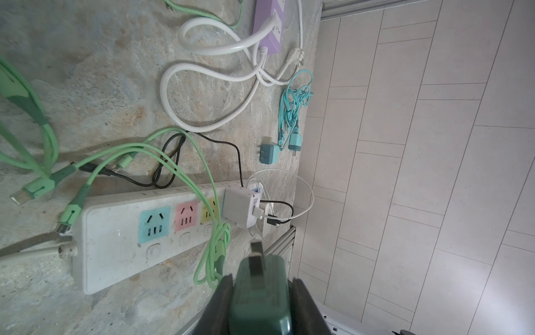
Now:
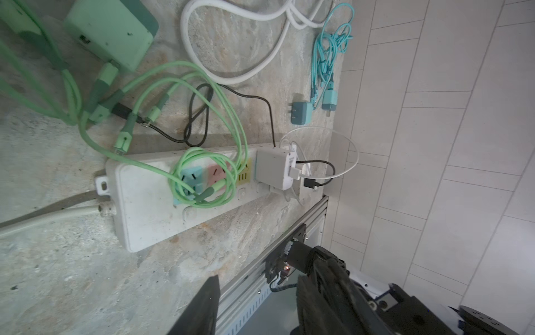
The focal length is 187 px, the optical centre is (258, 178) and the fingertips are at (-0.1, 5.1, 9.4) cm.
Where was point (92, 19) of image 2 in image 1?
[80, 85]
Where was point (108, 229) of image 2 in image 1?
[64, 270]
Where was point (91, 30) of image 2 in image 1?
[76, 90]
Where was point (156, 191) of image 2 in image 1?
[121, 232]
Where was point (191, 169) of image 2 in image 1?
[158, 209]
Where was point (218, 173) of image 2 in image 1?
[186, 212]
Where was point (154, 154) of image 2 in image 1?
[124, 195]
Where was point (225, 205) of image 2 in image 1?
[190, 241]
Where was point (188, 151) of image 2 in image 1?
[157, 192]
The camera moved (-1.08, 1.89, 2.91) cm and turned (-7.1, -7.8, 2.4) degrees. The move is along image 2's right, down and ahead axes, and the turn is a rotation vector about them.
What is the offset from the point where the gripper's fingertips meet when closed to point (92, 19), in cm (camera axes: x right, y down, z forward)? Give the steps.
Same point in image 1: (80, 85)
Lens distortion: small
Corrected for the turn = (80, 85) rotated by (7.1, 7.8, -2.4) degrees = (110, 74)
Shift in y = 74 - 19 = 55 px
Pixels from centre = 74 - 178 = -104 px
Depth = (focal length * move down - pixels from centre * move ahead) / shift = (187 * 1.89 - (-104) * 2.91) / 55 = (353.43 - (-302.64)) / 55 = 656.07 / 55 = 11.9 cm
Right of the camera ~ -10.5 cm
Down from the camera ~ -9.5 cm
Offset = (right, down, depth) - fingertips = (-10.5, -9.5, 11.9) - (-0.1, 5.1, 9.4) = (-10.4, -14.6, 2.5) cm
Between the fingers? no
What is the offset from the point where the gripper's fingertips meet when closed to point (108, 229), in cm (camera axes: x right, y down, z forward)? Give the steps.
Same point in image 1: (64, 270)
Lens distortion: small, but non-square pixels can throw off triangulation
Estimated depth ~ 17.5 cm
Right of the camera ~ -14.1 cm
Down from the camera ~ 4.4 cm
Offset = (right, down, depth) - fingertips = (-14.1, 4.4, 17.5) - (-0.1, 5.1, 9.4) = (-14.0, -0.7, 8.1) cm
Between the fingers? no
